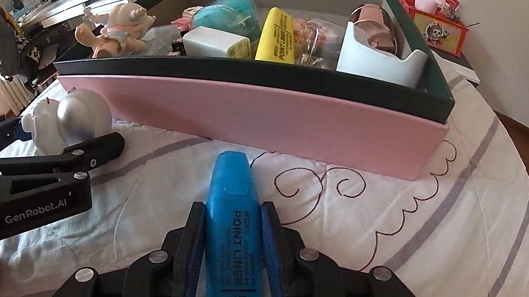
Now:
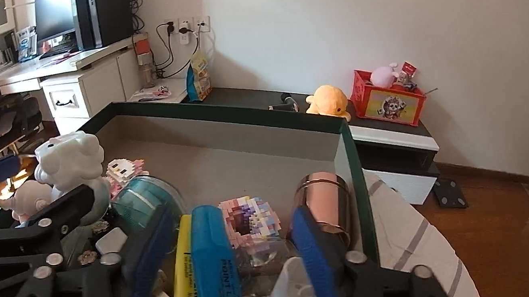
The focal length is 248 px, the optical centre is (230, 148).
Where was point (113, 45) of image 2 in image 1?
out of view
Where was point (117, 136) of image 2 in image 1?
[184, 5]
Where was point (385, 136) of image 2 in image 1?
hidden
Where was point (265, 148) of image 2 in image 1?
[318, 6]
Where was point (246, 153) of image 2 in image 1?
[302, 10]
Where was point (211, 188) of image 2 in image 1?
hidden
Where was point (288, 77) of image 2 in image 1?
out of view
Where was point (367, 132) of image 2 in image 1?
hidden
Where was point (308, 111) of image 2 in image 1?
hidden
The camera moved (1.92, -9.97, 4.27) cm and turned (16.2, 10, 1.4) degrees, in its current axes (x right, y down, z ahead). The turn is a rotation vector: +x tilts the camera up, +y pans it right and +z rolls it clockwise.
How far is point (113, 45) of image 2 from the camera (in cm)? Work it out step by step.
Same point in image 1: out of view, so can't triangulate
Depth by eye ≈ 98.6 cm
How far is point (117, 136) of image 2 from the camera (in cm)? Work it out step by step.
Same point in image 1: (184, 5)
Lens distortion: too large to triangulate
Depth by eye ≈ 29.9 cm
